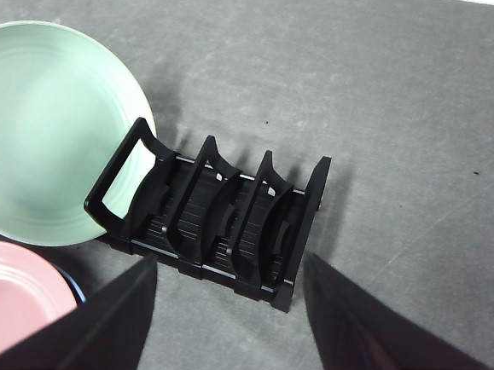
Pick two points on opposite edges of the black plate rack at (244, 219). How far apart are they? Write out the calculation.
Real size: about 18.5 cm
Edges: (101, 173), (308, 234)
Apparent size = sqrt((308 - 101)^2 + (234 - 173)^2) = 216 px
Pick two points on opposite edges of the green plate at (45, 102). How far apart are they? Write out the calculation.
Real size: about 19.5 cm
Edges: (51, 24), (51, 245)
Apparent size = 245 - 24 = 221 px
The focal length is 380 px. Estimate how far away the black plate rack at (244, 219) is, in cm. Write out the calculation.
Depth = focal length * real size / apparent size = 380 * 18.5 / 216 = 32.5 cm
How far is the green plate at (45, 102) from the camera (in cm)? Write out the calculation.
Depth = focal length * real size / apparent size = 380 * 19.5 / 221 = 33.5 cm
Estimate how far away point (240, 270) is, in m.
0.32
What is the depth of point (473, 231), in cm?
36.4
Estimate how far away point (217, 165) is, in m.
0.38
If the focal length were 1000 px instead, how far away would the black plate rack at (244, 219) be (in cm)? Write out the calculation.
Depth = focal length * real size / apparent size = 1000 * 18.5 / 216 = 85.6 cm
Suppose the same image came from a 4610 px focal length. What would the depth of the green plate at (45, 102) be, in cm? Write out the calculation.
Depth = focal length * real size / apparent size = 4610 * 19.5 / 221 = 406.8 cm
